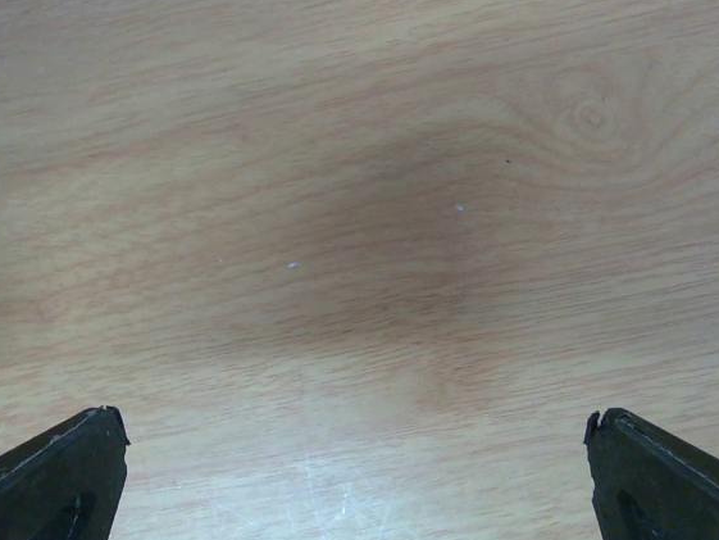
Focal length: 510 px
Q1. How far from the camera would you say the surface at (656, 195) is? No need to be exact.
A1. 0.16m

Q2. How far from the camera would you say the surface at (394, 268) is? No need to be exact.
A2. 0.16m

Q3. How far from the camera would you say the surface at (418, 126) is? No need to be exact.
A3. 0.16m

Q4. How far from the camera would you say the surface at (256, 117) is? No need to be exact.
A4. 0.17m

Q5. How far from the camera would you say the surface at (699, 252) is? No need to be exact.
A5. 0.16m

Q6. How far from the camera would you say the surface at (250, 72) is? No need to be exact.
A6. 0.17m

